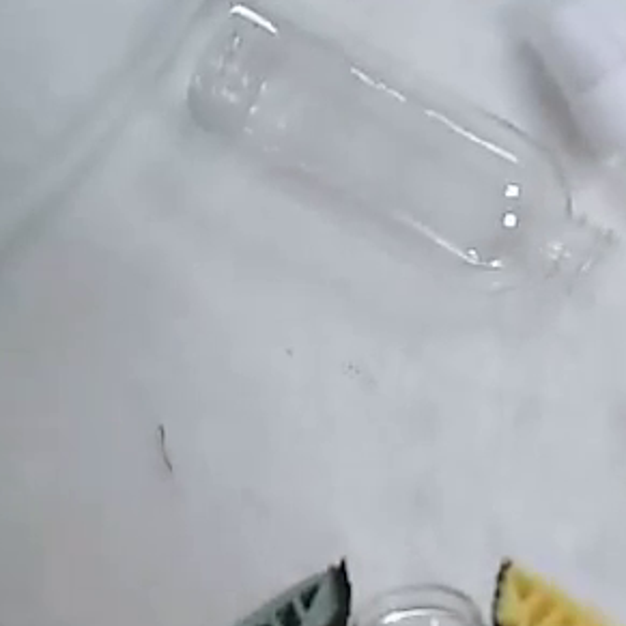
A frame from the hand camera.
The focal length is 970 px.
A ruler laid along the bottle located at column 420, row 162 would read about twelve centimetres.
The estimated width of the bottle located at column 420, row 162 is four centimetres.
